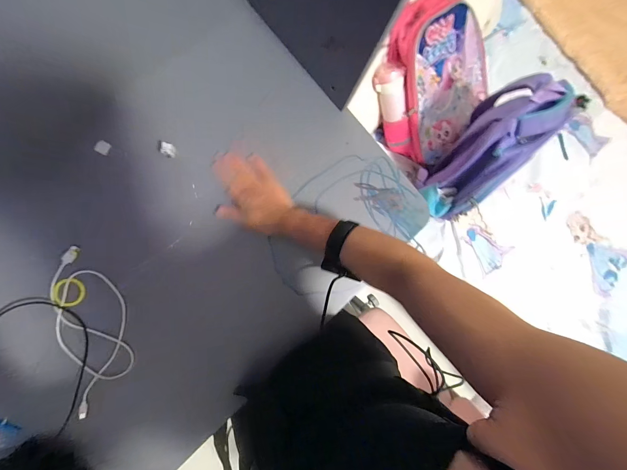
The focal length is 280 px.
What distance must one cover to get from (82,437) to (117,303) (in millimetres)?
205

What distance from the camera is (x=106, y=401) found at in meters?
0.435

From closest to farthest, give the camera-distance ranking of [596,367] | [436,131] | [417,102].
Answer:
[596,367]
[417,102]
[436,131]

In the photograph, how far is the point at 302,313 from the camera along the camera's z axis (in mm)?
480

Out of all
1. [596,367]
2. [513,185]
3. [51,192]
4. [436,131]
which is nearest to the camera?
[596,367]

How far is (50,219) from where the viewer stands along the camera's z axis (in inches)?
16.74

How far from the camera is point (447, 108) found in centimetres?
72.1

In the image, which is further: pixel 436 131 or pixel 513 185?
pixel 513 185

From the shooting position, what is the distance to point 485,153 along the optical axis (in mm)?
555

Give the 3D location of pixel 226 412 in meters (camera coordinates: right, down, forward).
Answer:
(-0.145, 0.295, 0.461)

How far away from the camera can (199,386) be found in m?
0.464

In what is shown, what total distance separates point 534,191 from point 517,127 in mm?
483

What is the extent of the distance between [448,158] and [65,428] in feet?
3.014

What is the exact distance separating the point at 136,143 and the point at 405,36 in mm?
594

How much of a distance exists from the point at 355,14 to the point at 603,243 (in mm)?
1048

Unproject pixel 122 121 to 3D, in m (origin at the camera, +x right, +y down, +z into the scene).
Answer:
(-0.304, -0.182, 0.442)

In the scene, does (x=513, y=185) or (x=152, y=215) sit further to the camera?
(x=513, y=185)

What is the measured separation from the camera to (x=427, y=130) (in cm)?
71.5

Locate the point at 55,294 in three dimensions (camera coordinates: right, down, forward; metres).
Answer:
(-0.398, 0.092, 0.428)

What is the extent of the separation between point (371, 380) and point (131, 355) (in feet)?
1.243

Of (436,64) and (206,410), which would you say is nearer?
(206,410)

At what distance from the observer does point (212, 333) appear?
1.563ft

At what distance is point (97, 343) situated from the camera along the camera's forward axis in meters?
0.433
